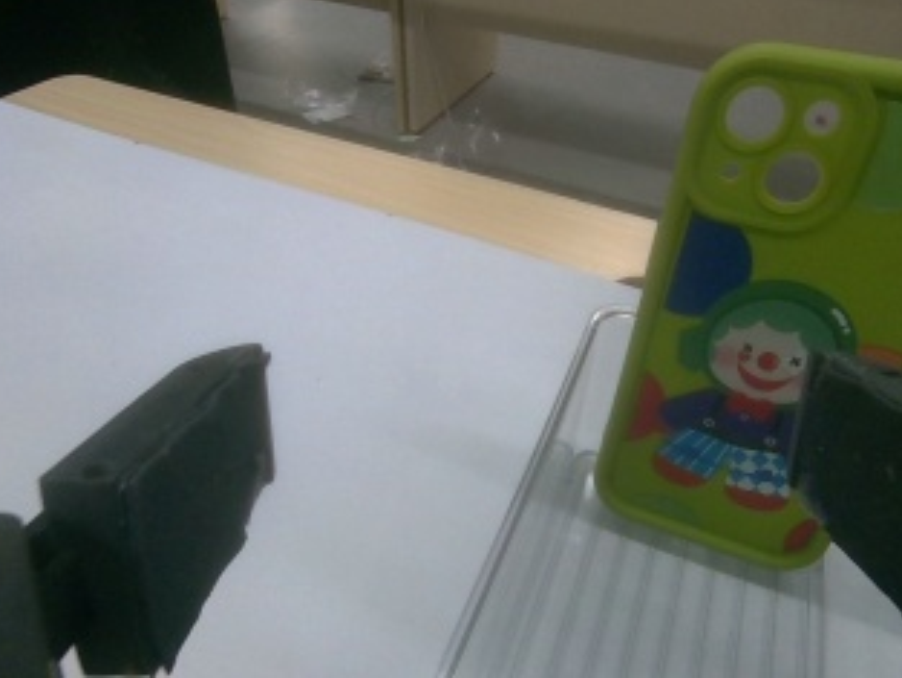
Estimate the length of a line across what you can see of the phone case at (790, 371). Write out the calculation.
True size ≈ 15.1 cm
Opposite edges: (730, 552), (894, 62)
Apparent size = √((894 - 730)² + (552 - 62)²) = 517 px
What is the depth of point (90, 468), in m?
0.062
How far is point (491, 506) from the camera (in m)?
0.231
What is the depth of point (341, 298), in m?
0.315
